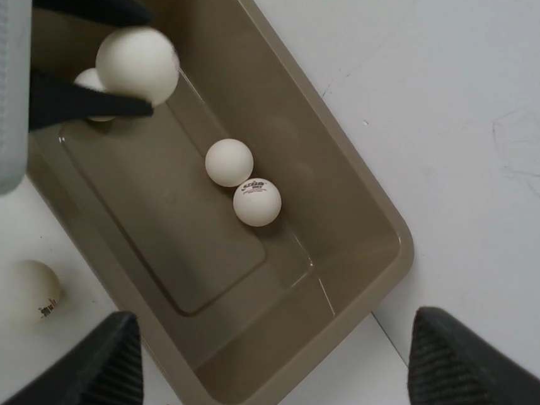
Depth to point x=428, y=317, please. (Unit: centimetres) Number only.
11.0
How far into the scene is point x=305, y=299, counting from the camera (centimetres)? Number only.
46.3
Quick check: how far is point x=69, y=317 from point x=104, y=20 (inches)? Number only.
8.4
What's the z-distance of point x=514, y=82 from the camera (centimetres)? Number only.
35.9
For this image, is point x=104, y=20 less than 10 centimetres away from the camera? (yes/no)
no
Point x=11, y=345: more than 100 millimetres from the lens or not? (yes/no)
yes
